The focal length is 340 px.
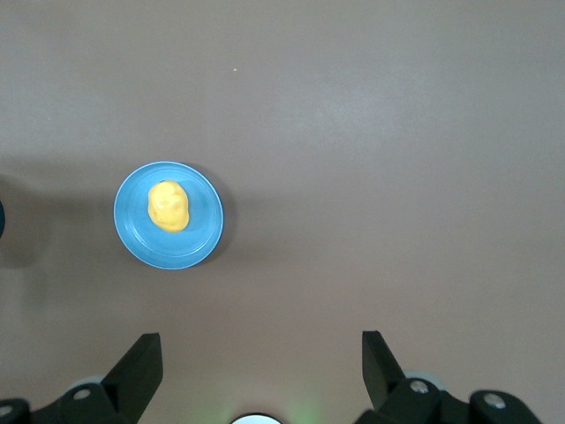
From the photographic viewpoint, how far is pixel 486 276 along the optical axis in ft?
2.092

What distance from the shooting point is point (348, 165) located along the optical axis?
0.607 m

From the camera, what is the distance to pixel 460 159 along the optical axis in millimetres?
601

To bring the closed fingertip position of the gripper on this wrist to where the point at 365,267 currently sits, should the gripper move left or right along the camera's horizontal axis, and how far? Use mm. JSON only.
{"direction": "right", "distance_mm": 163}

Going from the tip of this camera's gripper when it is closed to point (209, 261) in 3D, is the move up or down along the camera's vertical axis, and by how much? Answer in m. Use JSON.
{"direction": "down", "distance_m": 0.031}

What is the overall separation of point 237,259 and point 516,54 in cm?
59.7

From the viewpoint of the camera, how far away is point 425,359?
66.9 centimetres

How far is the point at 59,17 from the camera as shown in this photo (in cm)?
57.0

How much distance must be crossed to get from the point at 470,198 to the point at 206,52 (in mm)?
530

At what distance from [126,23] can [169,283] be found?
0.463 metres

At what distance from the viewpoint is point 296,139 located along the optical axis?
0.600 meters

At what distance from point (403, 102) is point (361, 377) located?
20.81 inches

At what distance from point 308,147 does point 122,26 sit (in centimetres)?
37.5

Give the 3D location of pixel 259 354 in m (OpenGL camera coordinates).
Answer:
(-0.051, -0.279, -0.673)

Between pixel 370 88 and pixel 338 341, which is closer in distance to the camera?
pixel 370 88

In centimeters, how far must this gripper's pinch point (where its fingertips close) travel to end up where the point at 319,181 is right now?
46.9

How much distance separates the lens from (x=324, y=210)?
24.48 inches

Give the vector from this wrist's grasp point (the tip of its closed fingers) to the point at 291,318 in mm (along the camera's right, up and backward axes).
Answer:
(25, -143, -495)

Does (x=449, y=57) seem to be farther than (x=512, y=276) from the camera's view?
No

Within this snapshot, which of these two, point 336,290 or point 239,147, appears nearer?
point 239,147

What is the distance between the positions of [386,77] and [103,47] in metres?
0.485

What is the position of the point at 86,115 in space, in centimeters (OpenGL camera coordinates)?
(-35.0, 17.4, -59.9)

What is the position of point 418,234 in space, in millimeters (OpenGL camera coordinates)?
(245, -39, -626)

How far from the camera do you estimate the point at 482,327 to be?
0.656 meters

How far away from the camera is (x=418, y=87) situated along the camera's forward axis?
581 mm
